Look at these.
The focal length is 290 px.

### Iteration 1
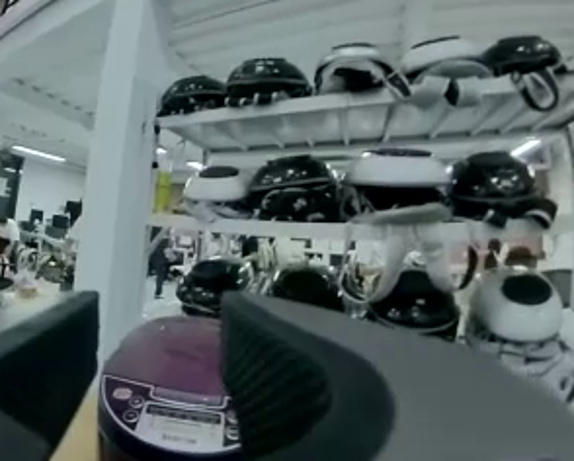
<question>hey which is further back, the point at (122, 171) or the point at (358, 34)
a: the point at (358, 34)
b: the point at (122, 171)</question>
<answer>a</answer>
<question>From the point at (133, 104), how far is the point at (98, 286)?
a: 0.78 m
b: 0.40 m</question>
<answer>a</answer>

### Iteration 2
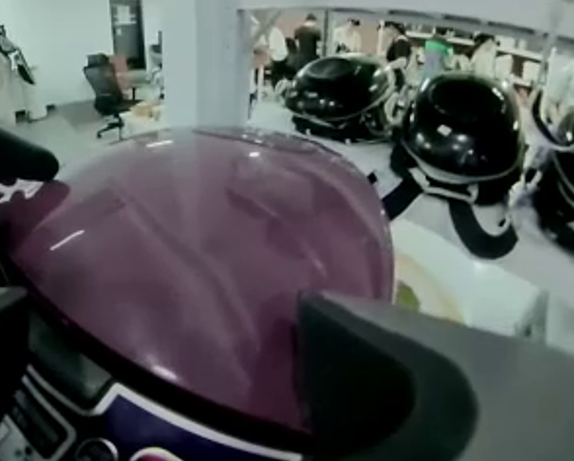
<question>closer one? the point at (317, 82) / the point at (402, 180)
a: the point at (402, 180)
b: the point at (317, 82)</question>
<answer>a</answer>
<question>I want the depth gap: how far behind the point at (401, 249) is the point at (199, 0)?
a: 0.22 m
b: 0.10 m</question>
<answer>b</answer>
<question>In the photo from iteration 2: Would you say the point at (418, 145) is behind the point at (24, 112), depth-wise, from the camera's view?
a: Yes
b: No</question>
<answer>b</answer>
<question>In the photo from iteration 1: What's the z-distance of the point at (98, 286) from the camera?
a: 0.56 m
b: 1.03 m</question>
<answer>b</answer>
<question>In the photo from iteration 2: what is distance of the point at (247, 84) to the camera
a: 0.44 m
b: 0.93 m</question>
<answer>b</answer>
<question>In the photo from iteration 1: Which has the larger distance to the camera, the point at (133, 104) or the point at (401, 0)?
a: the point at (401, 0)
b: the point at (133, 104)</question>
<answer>a</answer>
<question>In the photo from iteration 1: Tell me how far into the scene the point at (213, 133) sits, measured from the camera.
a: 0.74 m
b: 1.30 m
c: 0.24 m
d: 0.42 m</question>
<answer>b</answer>
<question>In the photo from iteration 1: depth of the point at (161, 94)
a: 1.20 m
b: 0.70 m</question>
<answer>a</answer>
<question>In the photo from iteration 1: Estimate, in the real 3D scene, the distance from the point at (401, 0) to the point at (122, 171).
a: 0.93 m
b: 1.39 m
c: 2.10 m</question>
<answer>c</answer>
